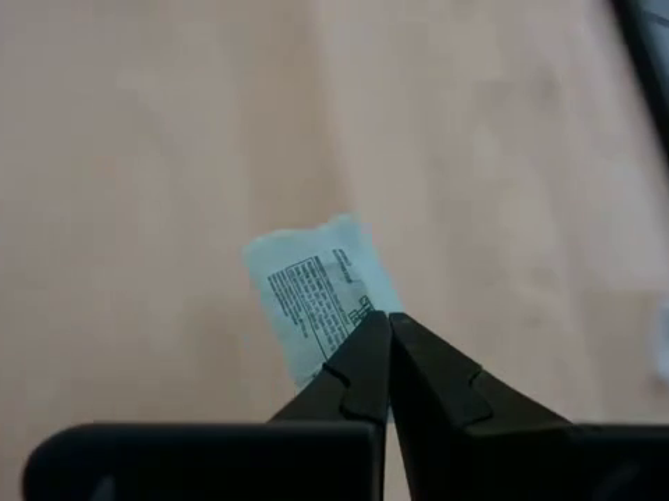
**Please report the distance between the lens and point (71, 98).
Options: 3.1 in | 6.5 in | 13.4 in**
6.5 in

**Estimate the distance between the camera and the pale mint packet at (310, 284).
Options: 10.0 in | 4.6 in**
4.6 in

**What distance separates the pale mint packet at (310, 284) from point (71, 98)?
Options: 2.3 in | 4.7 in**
4.7 in

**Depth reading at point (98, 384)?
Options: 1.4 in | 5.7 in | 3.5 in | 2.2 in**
5.7 in

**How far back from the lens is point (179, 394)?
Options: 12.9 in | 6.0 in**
6.0 in

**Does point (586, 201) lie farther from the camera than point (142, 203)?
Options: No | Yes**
Yes

